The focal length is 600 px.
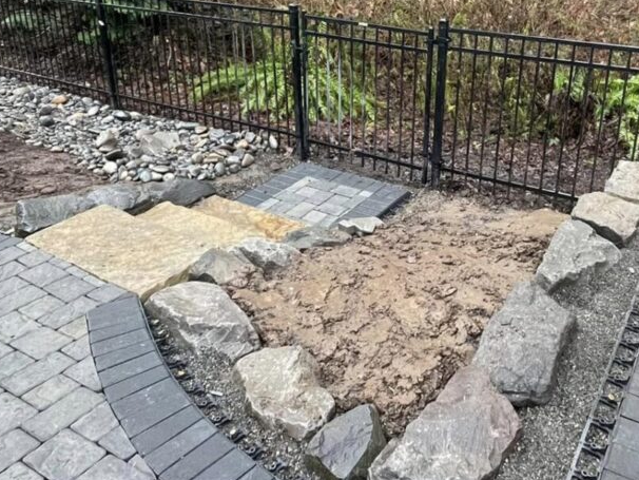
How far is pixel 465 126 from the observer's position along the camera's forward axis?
18.2 ft

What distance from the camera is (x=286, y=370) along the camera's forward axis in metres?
2.43

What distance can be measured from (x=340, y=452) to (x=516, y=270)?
138cm

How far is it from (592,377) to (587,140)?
3.40m

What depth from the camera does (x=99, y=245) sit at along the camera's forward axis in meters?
3.45

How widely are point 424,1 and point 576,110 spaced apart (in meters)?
1.93

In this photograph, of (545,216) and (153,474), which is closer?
(153,474)

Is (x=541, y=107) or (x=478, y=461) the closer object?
(x=478, y=461)

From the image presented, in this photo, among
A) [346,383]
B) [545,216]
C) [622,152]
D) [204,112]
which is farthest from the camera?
[204,112]

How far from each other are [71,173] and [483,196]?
10.7 ft

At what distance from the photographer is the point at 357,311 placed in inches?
111

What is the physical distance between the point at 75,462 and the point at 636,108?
502 cm

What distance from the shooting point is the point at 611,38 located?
5.30 metres

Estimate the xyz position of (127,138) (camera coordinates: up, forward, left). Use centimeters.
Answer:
(96, 567, 169)

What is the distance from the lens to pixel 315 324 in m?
2.75

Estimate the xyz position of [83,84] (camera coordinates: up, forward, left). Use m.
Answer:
(1.69, 6.59, 2.44)

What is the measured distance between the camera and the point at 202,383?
2.57m

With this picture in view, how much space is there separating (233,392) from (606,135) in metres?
4.11

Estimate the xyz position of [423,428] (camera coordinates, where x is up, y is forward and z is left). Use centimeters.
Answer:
(-59, 210, -36)

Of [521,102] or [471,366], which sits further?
[521,102]

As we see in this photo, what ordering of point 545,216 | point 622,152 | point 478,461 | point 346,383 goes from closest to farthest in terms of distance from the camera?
point 478,461
point 346,383
point 545,216
point 622,152

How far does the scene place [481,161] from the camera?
14.2 feet

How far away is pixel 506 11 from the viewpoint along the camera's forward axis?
5.40 m
